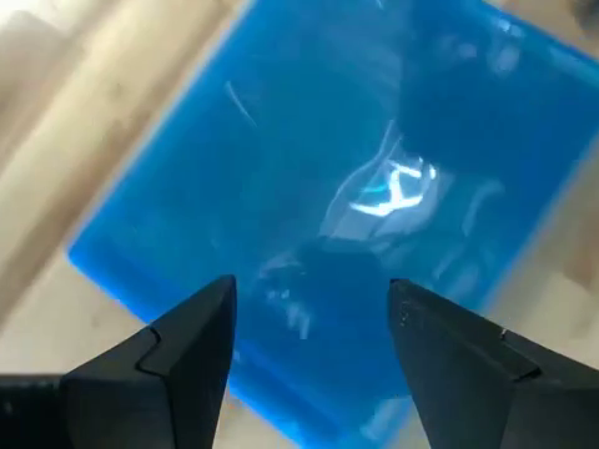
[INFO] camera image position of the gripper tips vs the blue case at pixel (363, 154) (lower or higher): lower
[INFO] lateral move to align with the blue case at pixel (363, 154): right: 2.2 centimeters
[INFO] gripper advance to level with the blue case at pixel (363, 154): 6.4 centimeters
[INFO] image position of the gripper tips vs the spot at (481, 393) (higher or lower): higher
